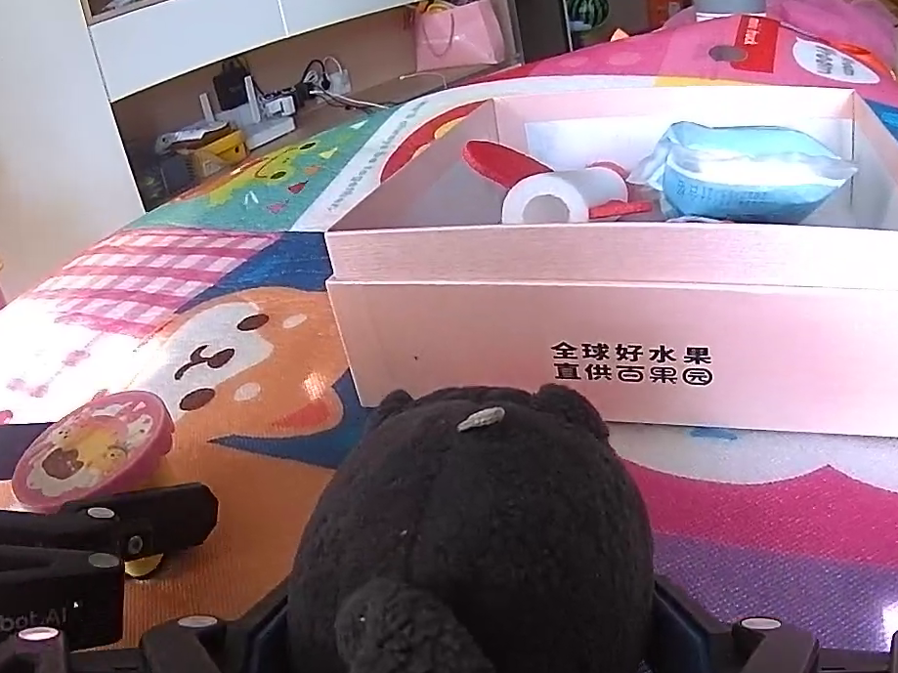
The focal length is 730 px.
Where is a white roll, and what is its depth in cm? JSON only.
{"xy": [556, 195], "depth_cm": 22.7}
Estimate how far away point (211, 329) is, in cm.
34.6
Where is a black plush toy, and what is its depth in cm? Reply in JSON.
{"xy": [469, 587], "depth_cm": 9.4}
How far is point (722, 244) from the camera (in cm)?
18.6
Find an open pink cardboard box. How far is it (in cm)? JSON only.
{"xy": [650, 331], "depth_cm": 20.6}
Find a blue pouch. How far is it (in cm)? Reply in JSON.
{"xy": [748, 171], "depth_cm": 24.7}
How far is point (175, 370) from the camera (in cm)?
31.6
